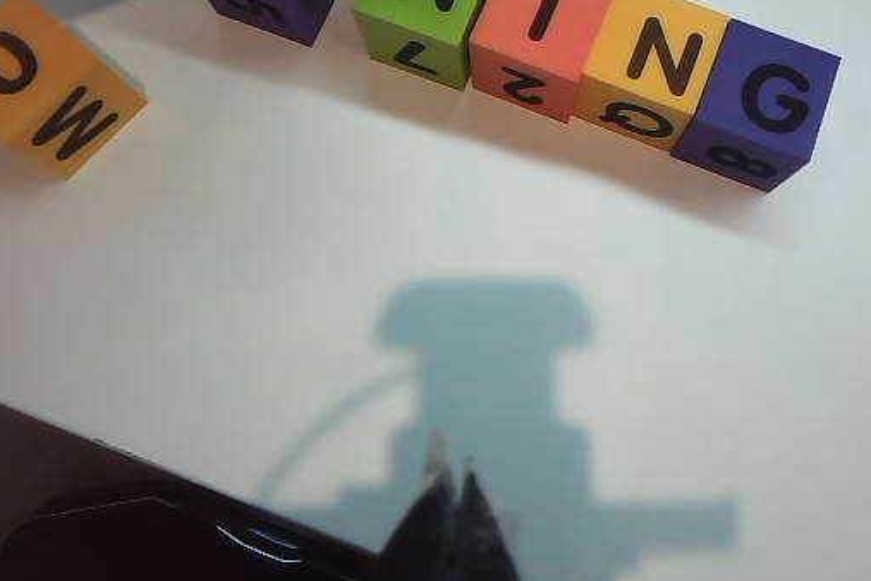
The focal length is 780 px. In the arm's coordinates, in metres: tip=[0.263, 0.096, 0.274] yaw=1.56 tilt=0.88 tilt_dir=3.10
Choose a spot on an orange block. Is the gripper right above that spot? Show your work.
Orange block: pixel (540, 21)
Spot straight below the gripper: (488, 465)
Gap right in the picture ≈ 0.015 m
Gap up in the picture ≈ 0.182 m
Picture right, in the arm's axes = (cos(yaw), sin(yaw)) = (cos(1.56), sin(1.56)) = (0.011, 1.000)
Picture up, in the arm's axes = (-sin(yaw), cos(yaw)) = (-1.000, 0.011)
Move = gap right * picture right + gap up * picture up = 0.015 * (0.011, 1.000) + 0.182 * (-1.000, 0.011) = (-0.182, 0.017) m
Goal = tip + move = (0.263, 0.096) + (-0.182, 0.017) = (0.081, 0.113) m
Length of the move = sqrt((-0.182)^2 + 0.017^2) = 0.183 m
Lined up (within 0.02 m)? 0.183 >= 0.02, so no
